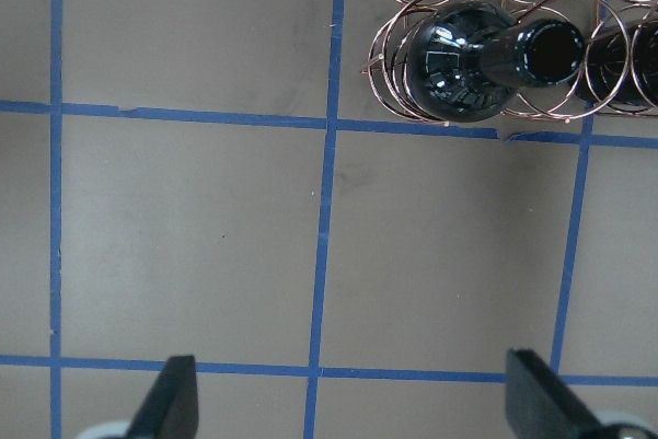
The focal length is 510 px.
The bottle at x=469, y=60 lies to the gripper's right.
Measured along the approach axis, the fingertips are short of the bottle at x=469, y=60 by 12.3 centimetres.
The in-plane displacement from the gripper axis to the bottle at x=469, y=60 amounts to 7.3 centimetres to the right and 11.0 centimetres up.
